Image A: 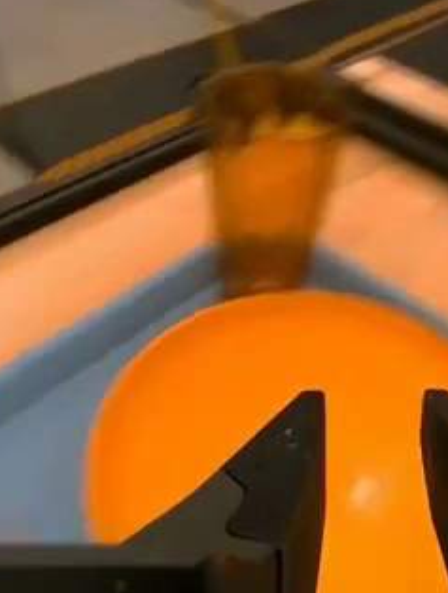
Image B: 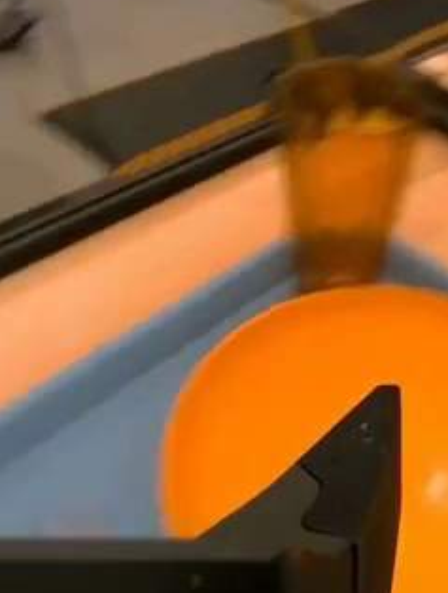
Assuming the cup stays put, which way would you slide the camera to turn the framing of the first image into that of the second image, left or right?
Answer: left
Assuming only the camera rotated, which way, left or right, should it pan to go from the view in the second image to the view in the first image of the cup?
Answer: right
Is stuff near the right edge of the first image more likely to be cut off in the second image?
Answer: yes
